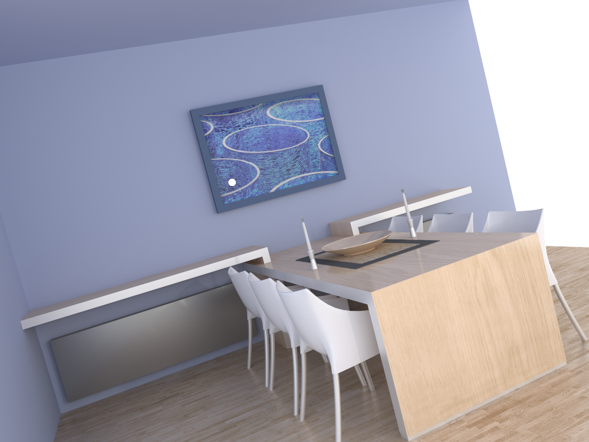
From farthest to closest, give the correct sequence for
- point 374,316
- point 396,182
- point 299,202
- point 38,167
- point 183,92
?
point 396,182 > point 299,202 > point 183,92 > point 38,167 > point 374,316

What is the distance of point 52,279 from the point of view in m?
3.97

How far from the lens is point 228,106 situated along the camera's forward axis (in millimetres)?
4402

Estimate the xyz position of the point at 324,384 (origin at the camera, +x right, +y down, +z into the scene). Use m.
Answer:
(0.19, 1.03, 3.24)

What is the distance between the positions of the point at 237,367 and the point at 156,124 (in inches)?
82.4

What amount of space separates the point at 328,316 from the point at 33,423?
1993 mm

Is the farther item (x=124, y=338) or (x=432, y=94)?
(x=432, y=94)

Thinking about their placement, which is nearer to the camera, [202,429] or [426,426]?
[426,426]

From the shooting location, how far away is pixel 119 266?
4.14 metres

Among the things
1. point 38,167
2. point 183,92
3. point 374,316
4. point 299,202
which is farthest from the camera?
point 299,202

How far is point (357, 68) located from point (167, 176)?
2.10 meters

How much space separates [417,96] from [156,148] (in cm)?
264

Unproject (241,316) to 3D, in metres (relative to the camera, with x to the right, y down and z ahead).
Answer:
(-0.46, 0.83, 4.40)

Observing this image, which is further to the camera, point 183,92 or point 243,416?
point 183,92

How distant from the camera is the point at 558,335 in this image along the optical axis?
8.73ft

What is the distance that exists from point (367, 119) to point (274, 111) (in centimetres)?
97

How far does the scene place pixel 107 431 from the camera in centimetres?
337

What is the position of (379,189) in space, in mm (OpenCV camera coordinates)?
(827, -305, 4969)

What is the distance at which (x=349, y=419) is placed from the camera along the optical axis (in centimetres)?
269

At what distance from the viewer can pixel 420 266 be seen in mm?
2556

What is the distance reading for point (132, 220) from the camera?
4.18m

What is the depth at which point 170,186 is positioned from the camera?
4291 mm

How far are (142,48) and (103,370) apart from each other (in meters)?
2.62
